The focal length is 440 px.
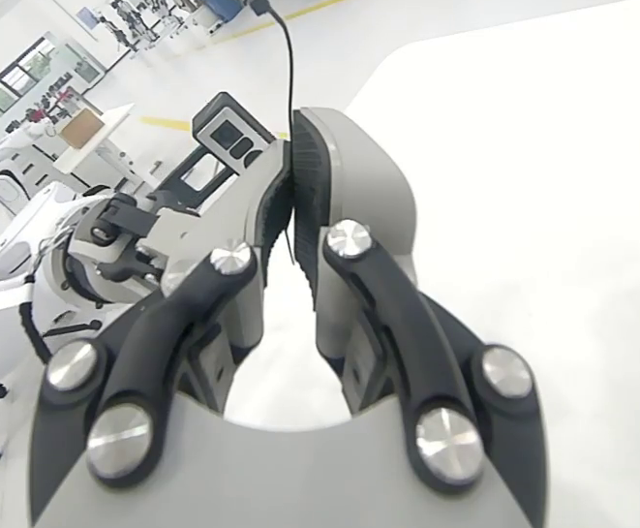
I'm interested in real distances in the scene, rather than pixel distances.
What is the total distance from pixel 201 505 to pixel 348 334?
0.135 feet

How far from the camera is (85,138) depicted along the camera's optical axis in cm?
261.2

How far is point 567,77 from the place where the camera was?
415mm

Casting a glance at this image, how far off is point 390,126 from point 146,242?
1.435 feet

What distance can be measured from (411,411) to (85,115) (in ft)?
10.10

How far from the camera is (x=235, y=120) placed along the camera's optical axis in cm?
26.9

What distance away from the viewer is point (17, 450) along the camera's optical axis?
6.853ft

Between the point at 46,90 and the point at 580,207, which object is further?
the point at 46,90

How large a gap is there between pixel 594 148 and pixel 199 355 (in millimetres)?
392

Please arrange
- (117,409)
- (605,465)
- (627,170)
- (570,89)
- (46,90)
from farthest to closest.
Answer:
(46,90), (570,89), (627,170), (605,465), (117,409)

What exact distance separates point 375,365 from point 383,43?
8.122 feet

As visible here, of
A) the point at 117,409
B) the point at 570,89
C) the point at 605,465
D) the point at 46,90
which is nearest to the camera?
the point at 117,409

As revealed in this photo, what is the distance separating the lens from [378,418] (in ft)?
0.24

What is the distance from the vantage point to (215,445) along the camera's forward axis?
6.8 cm

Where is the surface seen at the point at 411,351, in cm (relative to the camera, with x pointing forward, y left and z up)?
(7.6, -1.4, -1.2)

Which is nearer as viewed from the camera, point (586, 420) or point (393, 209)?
point (393, 209)

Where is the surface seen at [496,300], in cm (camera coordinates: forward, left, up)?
(35.6, -13.1, -2.1)

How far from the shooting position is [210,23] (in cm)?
468.7

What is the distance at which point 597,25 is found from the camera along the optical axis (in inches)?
16.66

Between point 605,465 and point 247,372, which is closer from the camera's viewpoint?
point 605,465

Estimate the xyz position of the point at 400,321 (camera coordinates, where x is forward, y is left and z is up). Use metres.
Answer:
(0.079, -0.013, -0.008)

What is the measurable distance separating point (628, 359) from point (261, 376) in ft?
0.97

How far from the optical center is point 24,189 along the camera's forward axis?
2.51m
